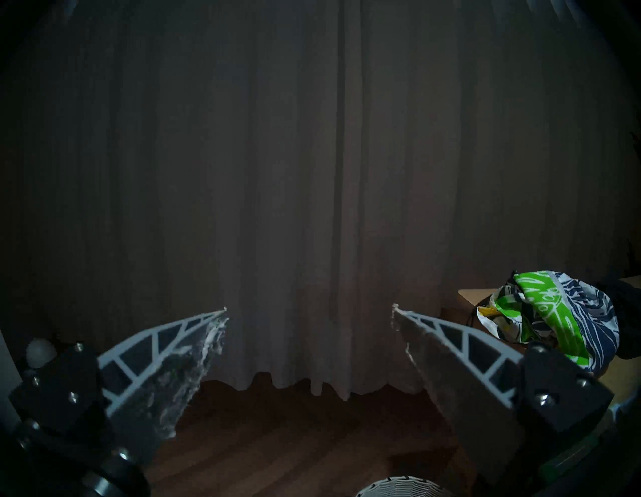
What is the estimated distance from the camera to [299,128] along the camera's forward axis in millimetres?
894

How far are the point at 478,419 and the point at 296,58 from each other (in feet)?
3.534

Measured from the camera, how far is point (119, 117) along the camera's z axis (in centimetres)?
86.4

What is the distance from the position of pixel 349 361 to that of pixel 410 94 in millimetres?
1128

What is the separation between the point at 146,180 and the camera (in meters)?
0.927

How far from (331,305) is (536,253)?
99.0 centimetres

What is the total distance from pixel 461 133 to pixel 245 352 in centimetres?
132.6

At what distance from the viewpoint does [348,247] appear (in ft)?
3.109

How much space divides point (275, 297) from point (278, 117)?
0.713 m

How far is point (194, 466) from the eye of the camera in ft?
2.359

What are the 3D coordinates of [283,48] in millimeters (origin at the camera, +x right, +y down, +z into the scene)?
(-122, -735, 812)

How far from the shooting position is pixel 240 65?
82.8 centimetres

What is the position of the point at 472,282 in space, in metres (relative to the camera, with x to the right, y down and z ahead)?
(0.705, 0.160, 1.036)

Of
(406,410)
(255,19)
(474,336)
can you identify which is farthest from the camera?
(406,410)

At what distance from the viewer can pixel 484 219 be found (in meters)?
0.972

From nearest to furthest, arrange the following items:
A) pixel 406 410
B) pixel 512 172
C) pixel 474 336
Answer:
pixel 474 336 → pixel 512 172 → pixel 406 410

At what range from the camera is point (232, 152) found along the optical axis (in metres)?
0.892

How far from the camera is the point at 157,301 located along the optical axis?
1.054m

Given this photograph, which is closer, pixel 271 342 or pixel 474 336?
pixel 474 336

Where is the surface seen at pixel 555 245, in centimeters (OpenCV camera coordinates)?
(113.0, -0.9, 96.3)

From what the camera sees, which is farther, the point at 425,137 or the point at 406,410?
the point at 406,410

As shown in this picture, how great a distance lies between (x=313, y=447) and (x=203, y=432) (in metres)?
0.455

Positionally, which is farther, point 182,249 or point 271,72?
point 182,249
